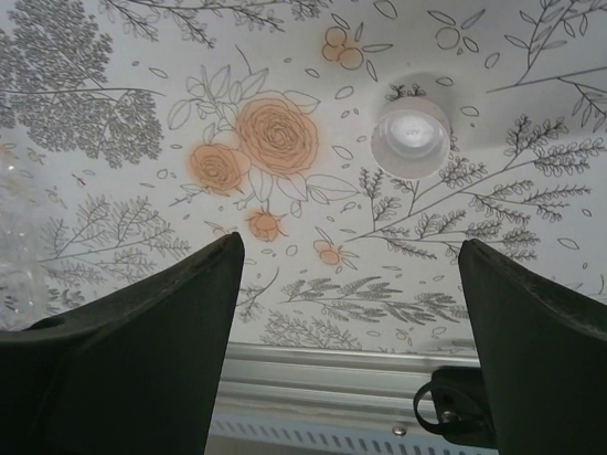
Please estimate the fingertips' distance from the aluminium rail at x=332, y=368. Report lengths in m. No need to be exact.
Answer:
Around 0.17 metres
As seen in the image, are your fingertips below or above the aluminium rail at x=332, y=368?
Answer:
Above
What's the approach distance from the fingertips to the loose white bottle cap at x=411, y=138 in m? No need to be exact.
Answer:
Around 0.05 metres
